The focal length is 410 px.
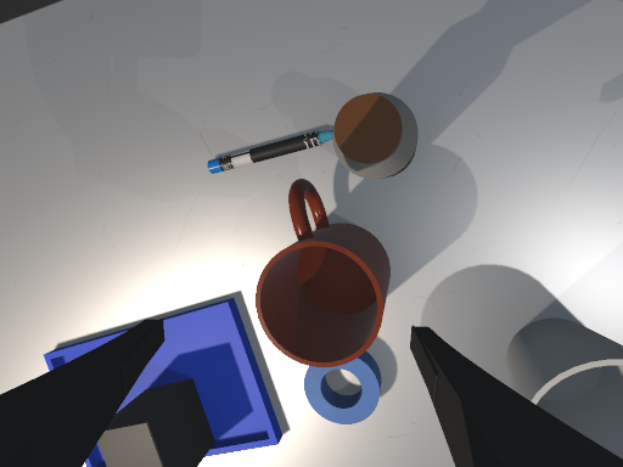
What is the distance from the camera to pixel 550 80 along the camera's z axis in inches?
10.41

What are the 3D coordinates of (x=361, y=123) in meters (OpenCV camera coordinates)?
(0.022, -0.049, 0.180)

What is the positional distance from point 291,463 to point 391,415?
0.331 ft

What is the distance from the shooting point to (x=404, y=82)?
285 millimetres

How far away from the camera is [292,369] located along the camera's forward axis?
337 millimetres

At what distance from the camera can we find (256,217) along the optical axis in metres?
0.33

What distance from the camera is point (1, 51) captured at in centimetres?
36.0

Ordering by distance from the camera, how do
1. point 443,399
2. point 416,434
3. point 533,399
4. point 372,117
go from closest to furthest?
point 443,399, point 372,117, point 533,399, point 416,434

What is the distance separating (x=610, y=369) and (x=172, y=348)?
333mm

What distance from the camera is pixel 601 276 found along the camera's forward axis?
0.27 metres

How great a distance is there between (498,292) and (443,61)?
16.6 centimetres

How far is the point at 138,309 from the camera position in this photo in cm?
36.5

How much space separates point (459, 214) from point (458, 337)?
92mm

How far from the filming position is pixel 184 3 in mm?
315

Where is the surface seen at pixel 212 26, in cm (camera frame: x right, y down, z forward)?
(-7.6, -15.9, 31.2)

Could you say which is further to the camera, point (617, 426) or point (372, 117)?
point (617, 426)

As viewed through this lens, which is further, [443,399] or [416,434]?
[416,434]
